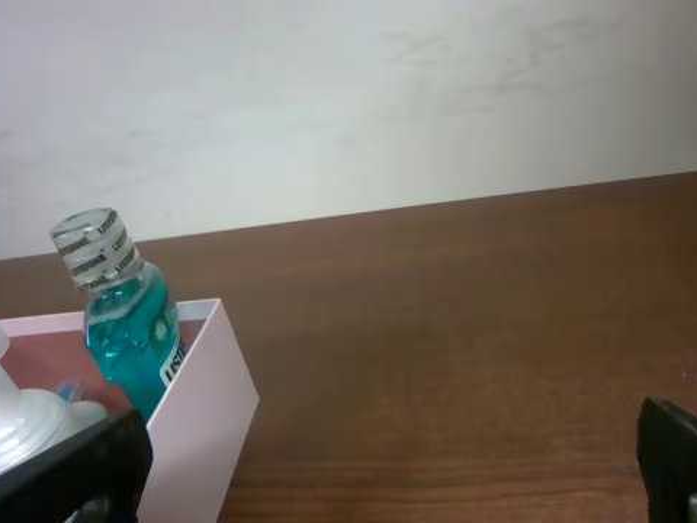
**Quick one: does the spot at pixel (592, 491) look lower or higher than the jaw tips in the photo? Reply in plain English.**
The spot at pixel (592, 491) is lower in the photo.

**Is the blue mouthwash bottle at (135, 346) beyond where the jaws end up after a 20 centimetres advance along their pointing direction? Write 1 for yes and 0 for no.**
0

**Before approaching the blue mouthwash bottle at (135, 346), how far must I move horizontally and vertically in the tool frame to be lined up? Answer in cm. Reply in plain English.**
In gripper coordinates, pointing the fingers straight at the blue mouthwash bottle at (135, 346) calls for a shift of 11.8 centimetres to the left and 6.3 centimetres down.

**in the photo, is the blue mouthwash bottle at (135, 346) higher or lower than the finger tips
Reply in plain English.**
In the photo, the blue mouthwash bottle at (135, 346) appears higher than the finger tips.

